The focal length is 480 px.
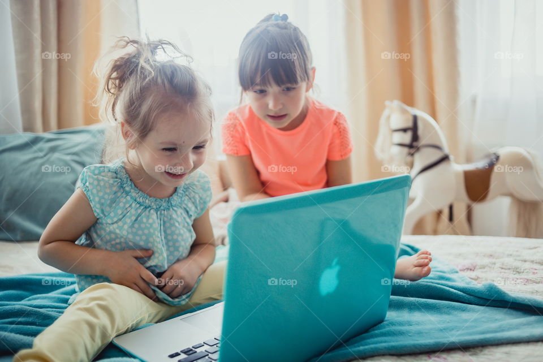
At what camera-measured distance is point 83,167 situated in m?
1.60

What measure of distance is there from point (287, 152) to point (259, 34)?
1.32 feet

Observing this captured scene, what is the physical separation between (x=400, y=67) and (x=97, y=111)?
4.75ft

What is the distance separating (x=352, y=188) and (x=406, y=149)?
1.33m

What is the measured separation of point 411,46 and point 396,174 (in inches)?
24.3

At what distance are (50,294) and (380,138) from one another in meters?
1.46

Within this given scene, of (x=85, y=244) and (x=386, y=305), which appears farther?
(x=85, y=244)

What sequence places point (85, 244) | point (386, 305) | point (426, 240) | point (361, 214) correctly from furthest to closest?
point (426, 240) > point (85, 244) > point (386, 305) > point (361, 214)

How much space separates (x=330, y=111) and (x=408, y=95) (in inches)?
38.1

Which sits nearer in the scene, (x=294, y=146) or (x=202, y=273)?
(x=202, y=273)

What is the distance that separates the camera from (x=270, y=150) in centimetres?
156

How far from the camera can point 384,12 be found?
87.8 inches

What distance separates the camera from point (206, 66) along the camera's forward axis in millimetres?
2195

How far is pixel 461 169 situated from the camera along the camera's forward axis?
1970mm

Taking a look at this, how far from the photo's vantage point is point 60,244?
94 cm

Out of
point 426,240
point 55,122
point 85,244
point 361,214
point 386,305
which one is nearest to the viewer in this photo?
point 361,214

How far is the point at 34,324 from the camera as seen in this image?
2.89 ft

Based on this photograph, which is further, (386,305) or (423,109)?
(423,109)

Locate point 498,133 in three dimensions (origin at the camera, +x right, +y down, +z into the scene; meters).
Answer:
(1.04, -0.22, 2.21)

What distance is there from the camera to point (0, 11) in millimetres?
1889

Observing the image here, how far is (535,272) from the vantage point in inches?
42.4

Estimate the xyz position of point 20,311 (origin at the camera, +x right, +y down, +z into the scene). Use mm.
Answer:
(-474, 247, 906)

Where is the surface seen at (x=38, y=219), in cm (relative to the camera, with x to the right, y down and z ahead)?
(-72, 12, 148)
